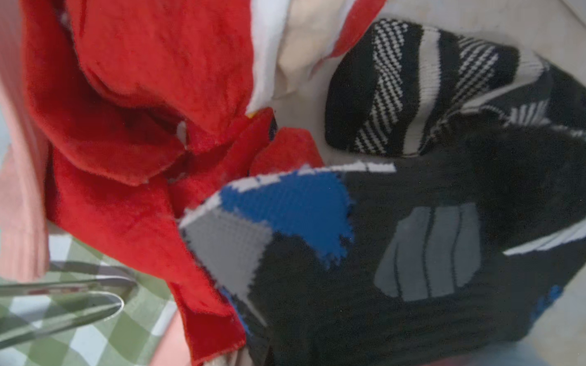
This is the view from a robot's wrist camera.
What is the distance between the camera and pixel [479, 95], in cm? 14.3 cm
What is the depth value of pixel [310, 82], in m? 0.170 m
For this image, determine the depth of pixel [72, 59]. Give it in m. 0.114 m
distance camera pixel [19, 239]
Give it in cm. 13.1 cm
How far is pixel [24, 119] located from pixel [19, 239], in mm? 52 mm
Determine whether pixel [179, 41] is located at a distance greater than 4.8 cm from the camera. yes
